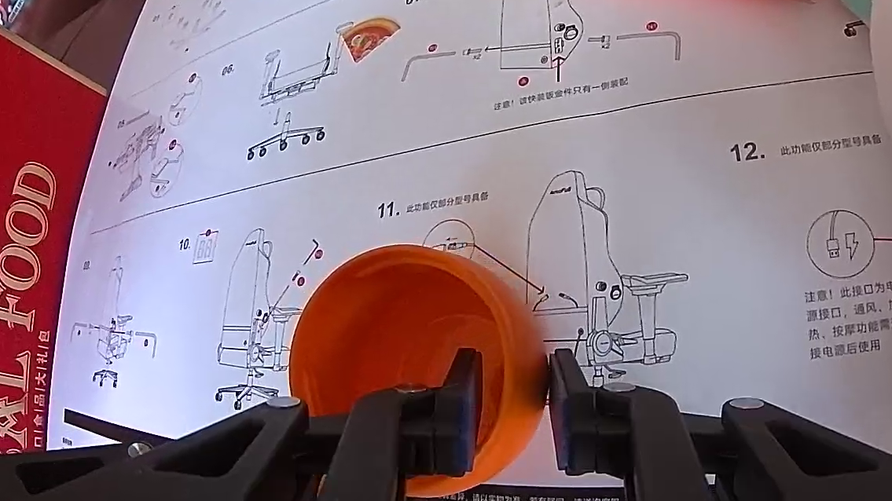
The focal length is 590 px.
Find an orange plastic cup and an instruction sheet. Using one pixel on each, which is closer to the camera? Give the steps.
Orange plastic cup: pixel (394, 314), depth ≈ 15.8 cm
Instruction sheet: pixel (350, 69), depth ≈ 26.3 cm
Compare the depths: 15.8 < 26.3
Answer: orange plastic cup
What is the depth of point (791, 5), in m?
0.186
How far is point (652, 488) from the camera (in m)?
0.066
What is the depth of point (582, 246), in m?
0.188
